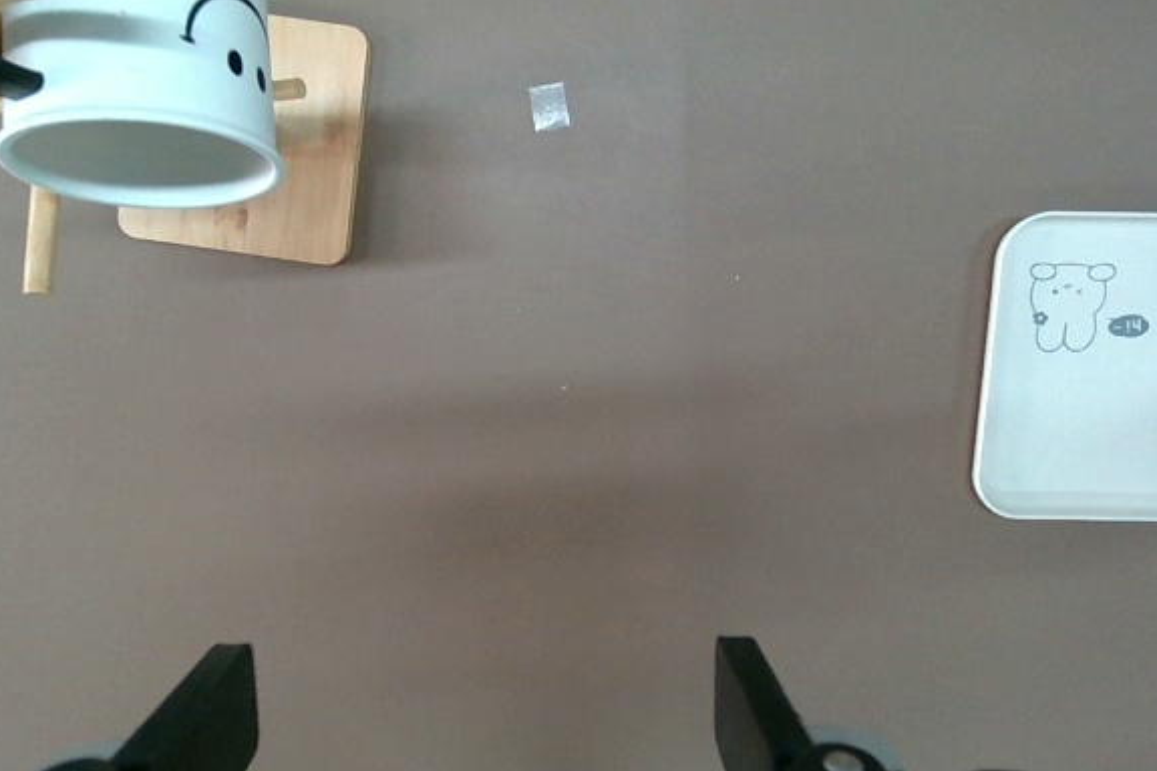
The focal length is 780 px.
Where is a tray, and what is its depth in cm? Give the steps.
Position in the image: (1077, 433)
Edges: (1075, 212), (1075, 518)
Size in the image = 518 - 212 = 306 px
Real size ≈ 22.0 cm
Distance = focal length · real size / size in the image = 780 · 22.0 / 306 = 56.1 cm
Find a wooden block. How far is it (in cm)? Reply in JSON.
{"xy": [302, 222], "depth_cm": 53.3}
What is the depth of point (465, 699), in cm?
59.9
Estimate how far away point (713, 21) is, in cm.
51.9
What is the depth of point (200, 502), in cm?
57.7
